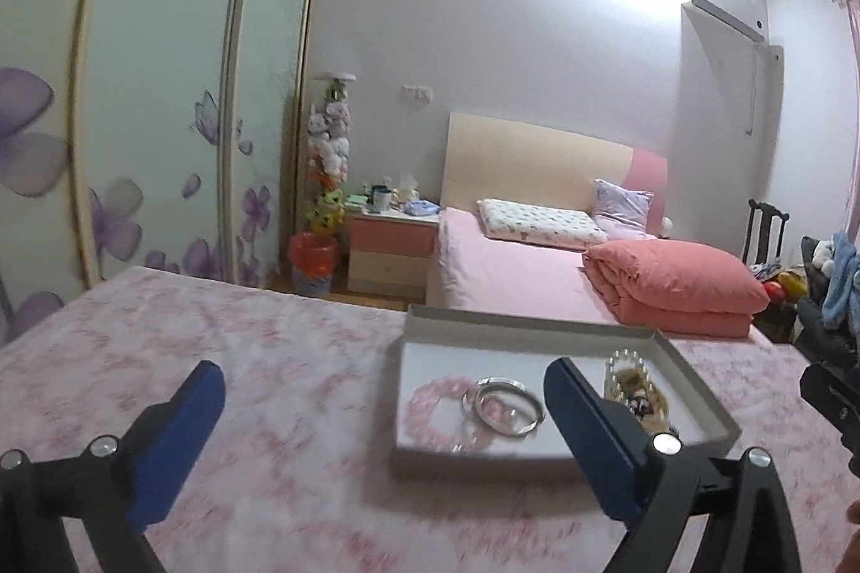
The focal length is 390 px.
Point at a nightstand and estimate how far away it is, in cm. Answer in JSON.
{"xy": [392, 245], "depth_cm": 200.8}
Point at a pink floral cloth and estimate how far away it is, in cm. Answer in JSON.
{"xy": [300, 553], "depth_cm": 17.2}
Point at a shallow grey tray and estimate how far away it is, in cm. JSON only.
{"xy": [444, 342], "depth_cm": 40.5}
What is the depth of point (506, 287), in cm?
131.8
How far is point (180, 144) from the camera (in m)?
1.119
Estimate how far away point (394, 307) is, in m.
1.991
